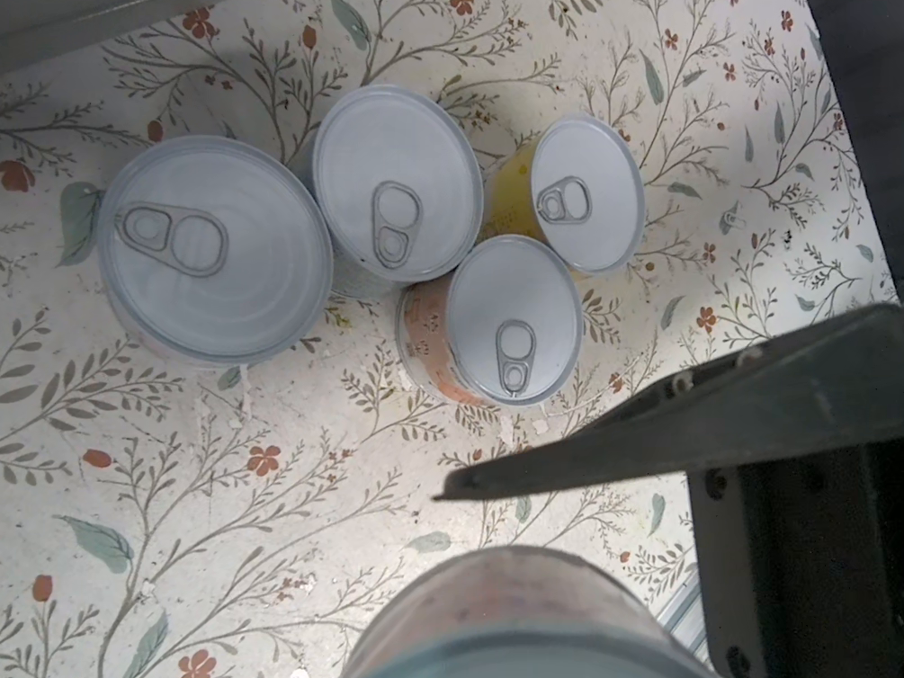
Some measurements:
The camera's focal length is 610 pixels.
Input: Planning a pinch grasp: is the yellow can at pixel (566, 196) narrower than the 5.1 cm finger gap?
Output: No.
